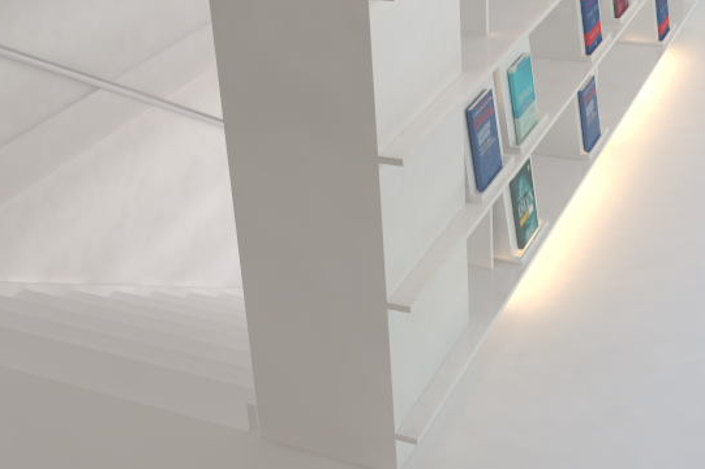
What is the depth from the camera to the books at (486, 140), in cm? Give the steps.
Edge pixels: (478, 96), (490, 182)
Actual size across the view: about 20.9 cm
Size in pixels = sqrt((490 - 478)^2 + (182 - 96)^2) = 87 px
Focal length: about 1160 px
Distance = focal length * actual size / size in pixels = 1160 * 20.9 / 87 = 278.7 cm
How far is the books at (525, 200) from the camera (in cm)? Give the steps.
Edge pixels: (527, 161), (520, 249)
Actual size across the view: about 24.1 cm
Size in pixels = sqrt((527 - 520)^2 + (249 - 161)^2) = 88 px
Distance = focal length * actual size / size in pixels = 1160 * 24.1 / 88 = 317.7 cm
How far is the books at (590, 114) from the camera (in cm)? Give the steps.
Edge pixels: (584, 84), (592, 149)
Actual size across the view: about 21.2 cm
Size in pixels = sqrt((592 - 584)^2 + (149 - 84)^2) = 65 px
Distance = focal length * actual size / size in pixels = 1160 * 21.2 / 65 = 378.3 cm
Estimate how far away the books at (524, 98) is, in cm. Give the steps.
Edge pixels: (517, 58), (527, 137)
Actual size across the view: about 20.7 cm
Size in pixels = sqrt((527 - 517)^2 + (137 - 58)^2) = 80 px
Distance = focal length * actual size / size in pixels = 1160 * 20.7 / 80 = 300.1 cm
